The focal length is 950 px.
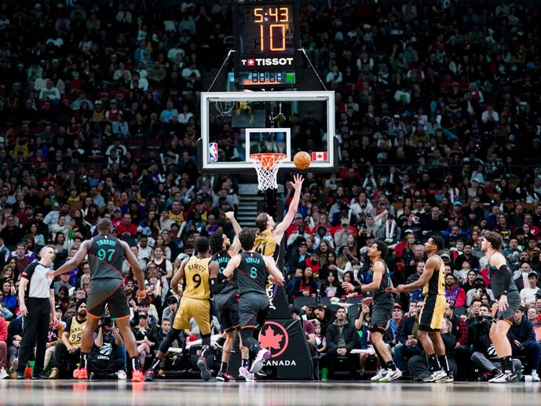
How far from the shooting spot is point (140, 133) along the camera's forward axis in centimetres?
2831

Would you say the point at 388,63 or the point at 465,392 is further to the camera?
the point at 388,63

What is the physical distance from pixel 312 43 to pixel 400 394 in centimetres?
2236

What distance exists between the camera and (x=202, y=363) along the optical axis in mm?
13336

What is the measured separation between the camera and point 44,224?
74.1 ft

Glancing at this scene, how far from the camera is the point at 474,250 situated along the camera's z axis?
70.8 ft

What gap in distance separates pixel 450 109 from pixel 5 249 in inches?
559

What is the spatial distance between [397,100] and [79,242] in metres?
12.5

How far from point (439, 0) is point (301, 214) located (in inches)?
518

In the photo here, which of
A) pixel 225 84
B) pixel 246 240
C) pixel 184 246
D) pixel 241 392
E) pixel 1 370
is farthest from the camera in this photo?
pixel 225 84

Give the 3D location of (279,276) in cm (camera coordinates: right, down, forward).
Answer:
(13, 103, 1348)

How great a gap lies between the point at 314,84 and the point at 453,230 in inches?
403

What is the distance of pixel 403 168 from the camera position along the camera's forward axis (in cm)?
2595

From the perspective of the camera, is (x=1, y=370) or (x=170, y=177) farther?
(x=170, y=177)

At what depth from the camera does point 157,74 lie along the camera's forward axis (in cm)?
3041

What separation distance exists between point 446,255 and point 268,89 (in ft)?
20.4

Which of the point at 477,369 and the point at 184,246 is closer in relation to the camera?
the point at 477,369

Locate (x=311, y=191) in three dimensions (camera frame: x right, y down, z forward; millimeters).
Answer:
(1058, -305, 24665)

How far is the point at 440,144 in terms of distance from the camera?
90.3 feet

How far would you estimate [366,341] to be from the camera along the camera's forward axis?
56.4 ft

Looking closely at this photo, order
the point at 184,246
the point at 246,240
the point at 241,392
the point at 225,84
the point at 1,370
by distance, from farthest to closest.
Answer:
the point at 225,84, the point at 184,246, the point at 1,370, the point at 246,240, the point at 241,392

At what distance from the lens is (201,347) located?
15.1m

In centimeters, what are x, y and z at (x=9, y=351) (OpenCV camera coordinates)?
(-465, 265, 1692)
